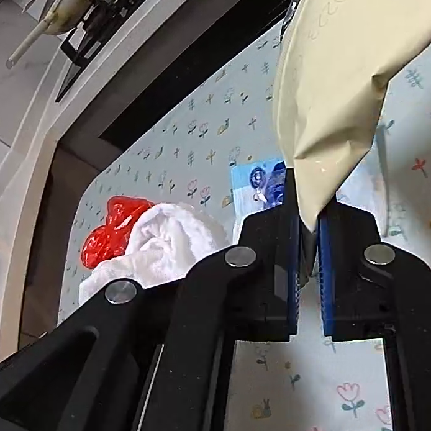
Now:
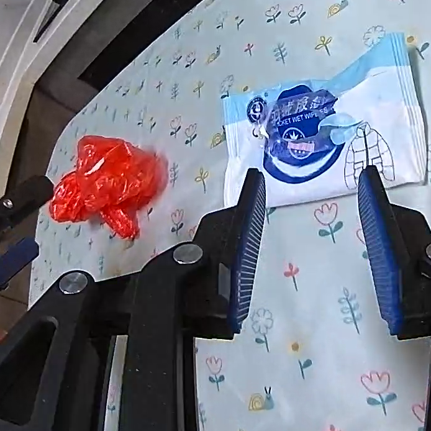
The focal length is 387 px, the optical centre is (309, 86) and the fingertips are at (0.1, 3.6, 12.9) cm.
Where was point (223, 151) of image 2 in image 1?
[231, 211]
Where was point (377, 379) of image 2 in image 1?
[349, 389]
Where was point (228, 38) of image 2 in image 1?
[235, 113]
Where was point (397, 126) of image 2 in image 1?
[363, 192]
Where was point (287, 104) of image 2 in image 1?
[280, 174]
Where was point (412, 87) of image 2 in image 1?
[377, 160]
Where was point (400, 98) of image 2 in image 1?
[366, 169]
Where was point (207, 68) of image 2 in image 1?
[218, 138]
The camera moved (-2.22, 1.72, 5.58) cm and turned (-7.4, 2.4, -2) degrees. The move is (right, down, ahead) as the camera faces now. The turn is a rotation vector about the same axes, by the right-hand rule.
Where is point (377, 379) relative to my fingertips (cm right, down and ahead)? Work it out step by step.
Same point in image 1: (349, 389)
Lens distortion: too large to triangulate
Depth ≈ 14.1 cm
Right of the camera ≈ 3.2 cm
Down from the camera ≈ 13.8 cm
Offset = (right, down, depth) - fingertips = (3.2, 13.8, 14.1) - (0.1, 3.6, 12.9) = (3.1, 10.2, 1.2) cm
Would the fingertips close on that exact spot? no
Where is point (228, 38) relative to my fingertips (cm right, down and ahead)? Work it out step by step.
Same point in image 1: (235, 113)
Lens distortion: too large to triangulate
Depth ≈ 35.7 cm
Right of the camera = (x - centre x) × depth / focal length = (228 - 309) × 35.7 / 387 = -7.5 cm
Down from the camera = (y - centre y) × depth / focal length = (38 - 86) × 35.7 / 387 = -4.4 cm
Offset = (right, down, depth) - fingertips = (-7.5, -4.4, 35.7) - (0.1, 3.6, 12.9) = (-7.6, -8.0, 22.8) cm
Would the fingertips close on that exact spot? no
